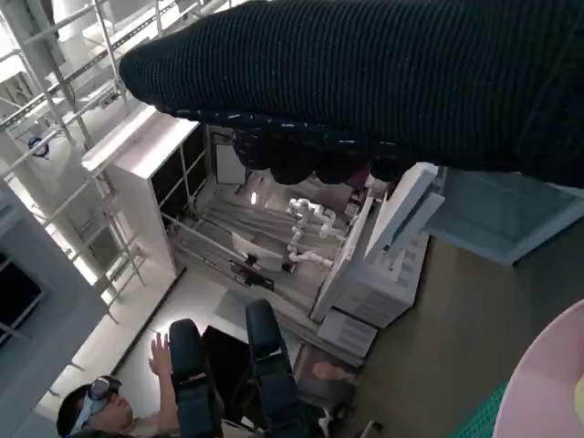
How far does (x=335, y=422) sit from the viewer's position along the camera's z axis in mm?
3660

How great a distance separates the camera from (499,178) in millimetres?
1879

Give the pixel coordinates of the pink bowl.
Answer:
(556, 383)

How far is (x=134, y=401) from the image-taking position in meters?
3.892

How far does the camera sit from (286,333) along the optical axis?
431.0cm
